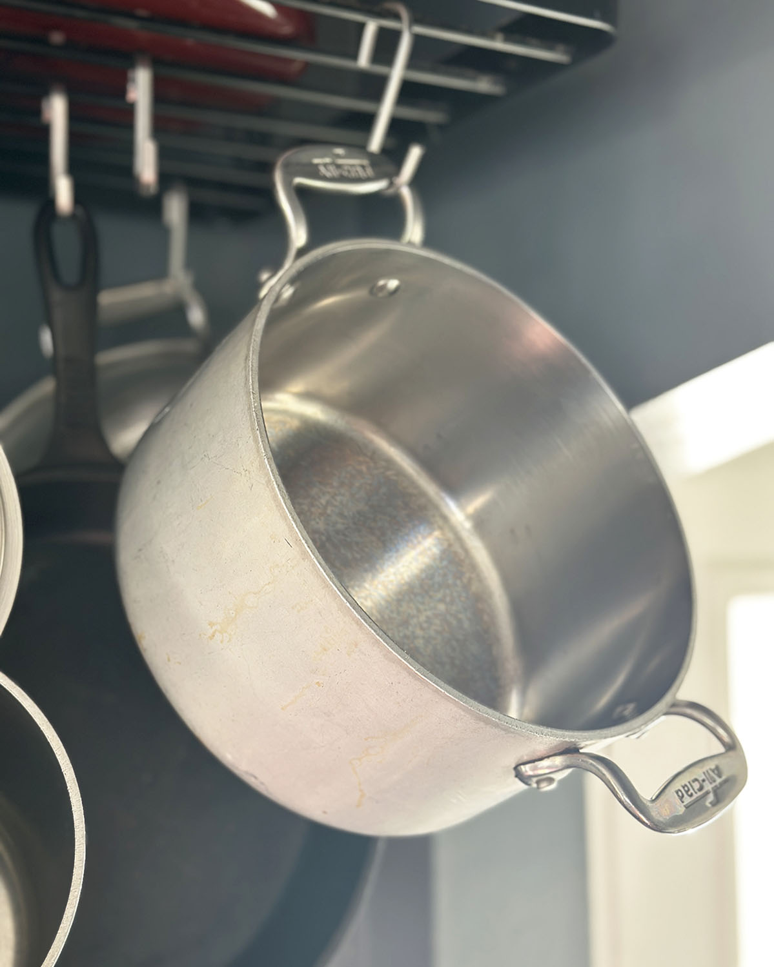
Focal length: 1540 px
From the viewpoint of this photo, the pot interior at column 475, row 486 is 80 cm away.
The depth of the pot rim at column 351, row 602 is 60 cm.
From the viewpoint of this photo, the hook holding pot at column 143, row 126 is 75 cm away.
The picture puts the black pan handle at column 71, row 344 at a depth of 80 cm.
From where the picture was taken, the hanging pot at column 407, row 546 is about 78 cm away.
